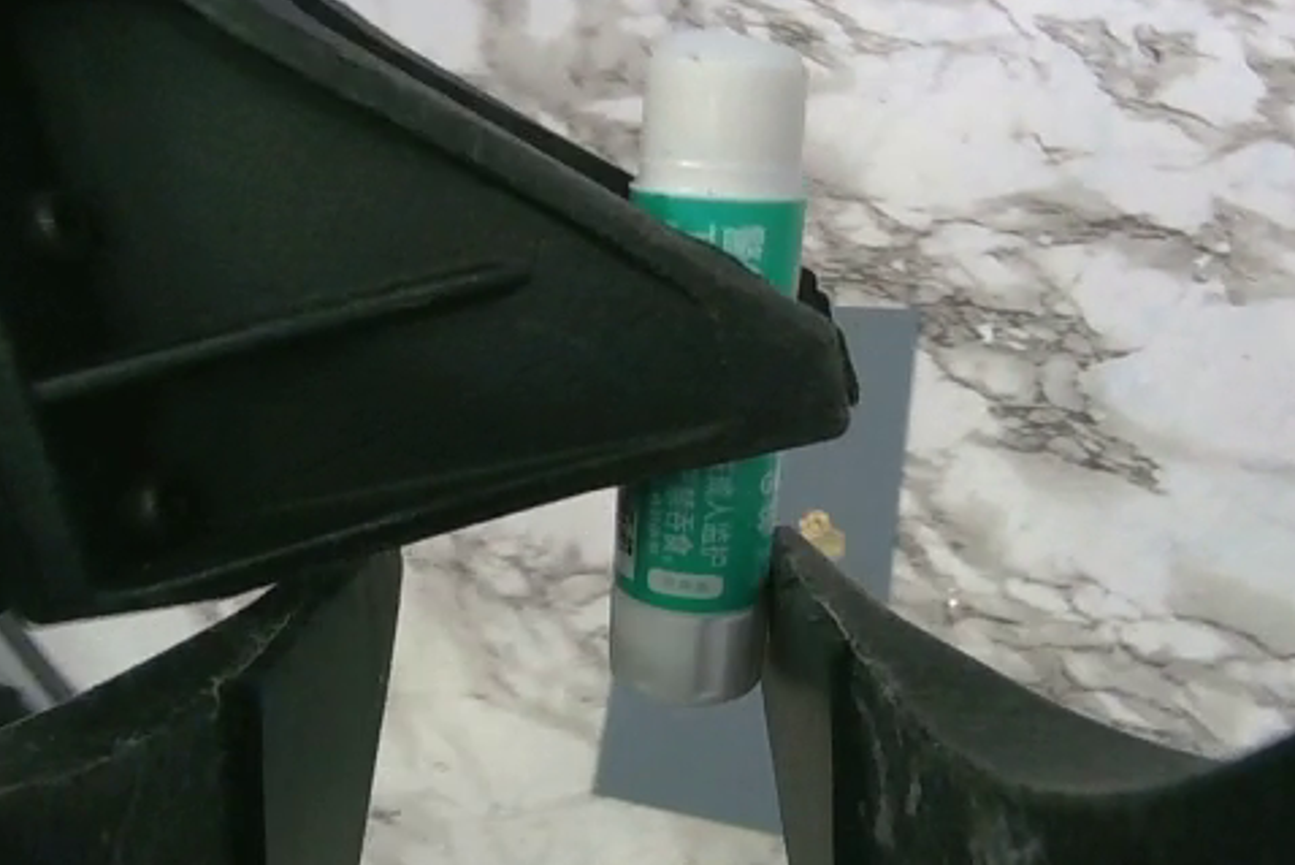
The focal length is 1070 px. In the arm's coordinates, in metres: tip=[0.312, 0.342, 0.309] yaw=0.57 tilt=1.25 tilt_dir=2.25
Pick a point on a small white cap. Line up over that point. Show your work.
Small white cap: pixel (724, 98)
Where the gripper would land: (573, 551)
Gap right in the picture: about 0.035 m
Gap up in the picture: about 0.034 m
Picture right, in the arm's axes = (cos(yaw), sin(yaw)) = (cos(0.57), sin(0.57)) = (0.842, 0.540)
Picture up, in the arm's axes = (-sin(yaw), cos(yaw)) = (-0.540, 0.842)
Move = gap right * picture right + gap up * picture up = 0.035 * (0.842, 0.540) + 0.034 * (-0.540, 0.842) = (0.011, 0.048) m
Target = tip + move = (0.312, 0.342) + (0.011, 0.048) = (0.323, 0.390) m
Length of the move = sqrt(0.011^2 + 0.048^2) = 0.049 m
Lined up before the move (within 0.02 m)? 0.049 >= 0.02, so no
